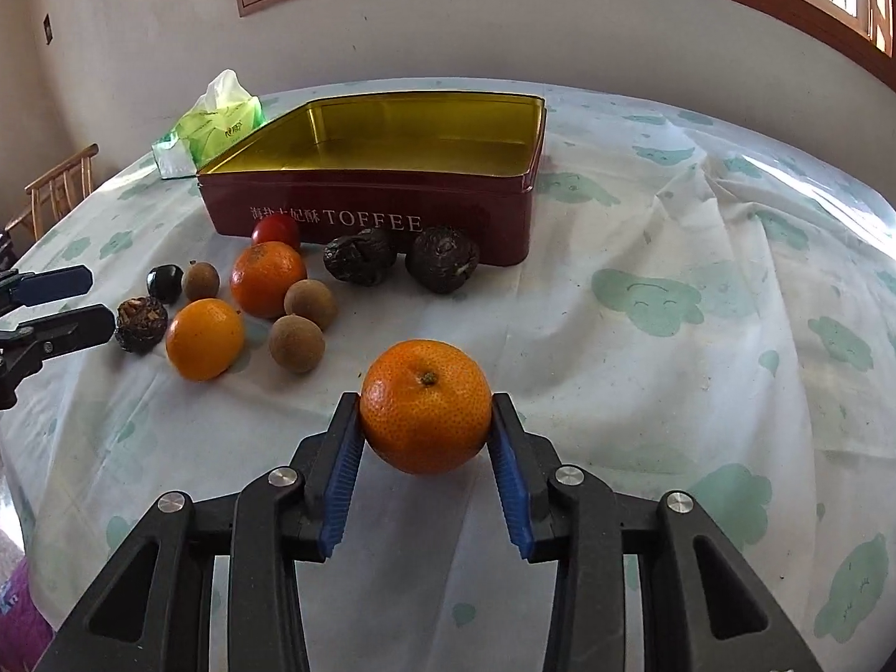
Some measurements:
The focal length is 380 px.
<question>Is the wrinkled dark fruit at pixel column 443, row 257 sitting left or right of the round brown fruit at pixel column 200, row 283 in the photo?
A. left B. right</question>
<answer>B</answer>
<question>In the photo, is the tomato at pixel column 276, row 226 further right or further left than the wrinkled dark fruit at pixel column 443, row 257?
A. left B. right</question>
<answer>A</answer>
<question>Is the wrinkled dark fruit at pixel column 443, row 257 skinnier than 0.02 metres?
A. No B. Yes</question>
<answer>A</answer>
